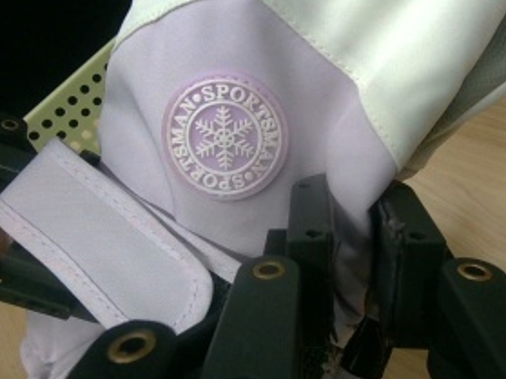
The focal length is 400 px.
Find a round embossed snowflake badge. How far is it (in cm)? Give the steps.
Position in the image: (225, 127)
Edge pixels: (212, 79), (241, 197)
Span in the image = sqrt((241 - 212)**2 + (197 - 79)**2) = 122 px
True span ~ 2.9 cm
Depth = focal length * true span / span in the image = 400 * 2.9 / 122 = 9.5 cm
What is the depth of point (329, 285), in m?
0.077
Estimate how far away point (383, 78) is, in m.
0.087
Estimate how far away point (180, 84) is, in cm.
9.1
